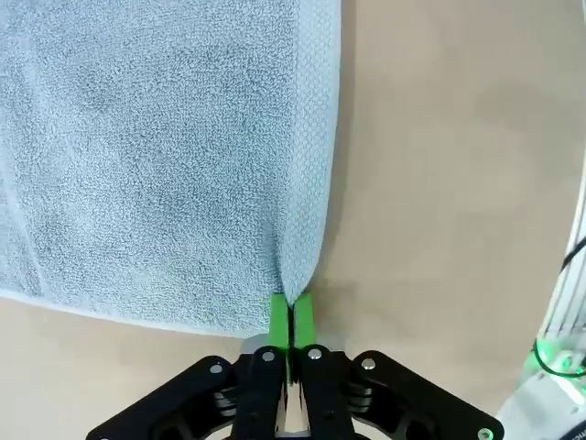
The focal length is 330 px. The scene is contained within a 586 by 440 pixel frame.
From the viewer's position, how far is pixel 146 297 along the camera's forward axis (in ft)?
0.518

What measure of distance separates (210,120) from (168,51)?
3.7cm

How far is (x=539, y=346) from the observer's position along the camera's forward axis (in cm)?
31.9

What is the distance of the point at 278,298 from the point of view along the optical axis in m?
0.151

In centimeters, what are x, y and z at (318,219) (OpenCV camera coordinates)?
(1.1, -0.3, 14.3)

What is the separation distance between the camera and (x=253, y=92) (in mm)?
128

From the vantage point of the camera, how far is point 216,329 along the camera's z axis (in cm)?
16.2

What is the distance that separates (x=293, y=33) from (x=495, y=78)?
9.4 centimetres

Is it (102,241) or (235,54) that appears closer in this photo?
(235,54)

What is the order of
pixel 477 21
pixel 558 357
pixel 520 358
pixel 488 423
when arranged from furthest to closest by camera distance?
pixel 558 357 → pixel 520 358 → pixel 477 21 → pixel 488 423

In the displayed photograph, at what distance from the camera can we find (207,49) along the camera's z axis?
4.84 inches

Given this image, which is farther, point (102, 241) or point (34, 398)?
point (34, 398)

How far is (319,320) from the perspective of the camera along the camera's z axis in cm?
15.9

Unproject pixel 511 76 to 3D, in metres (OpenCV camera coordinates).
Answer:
(0.103, -0.070, 0.121)

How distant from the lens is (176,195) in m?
0.142

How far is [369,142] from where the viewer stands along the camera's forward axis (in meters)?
0.134

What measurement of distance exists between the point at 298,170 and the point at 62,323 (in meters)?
0.171

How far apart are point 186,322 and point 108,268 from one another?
0.050 m

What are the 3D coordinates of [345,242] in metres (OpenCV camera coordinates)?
(0.024, 0.008, 0.147)

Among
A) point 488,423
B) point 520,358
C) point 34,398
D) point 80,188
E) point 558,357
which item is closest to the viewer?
point 488,423

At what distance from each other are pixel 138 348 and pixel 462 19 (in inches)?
9.39

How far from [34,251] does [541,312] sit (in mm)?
305

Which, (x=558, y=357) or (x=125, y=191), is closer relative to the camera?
(x=125, y=191)
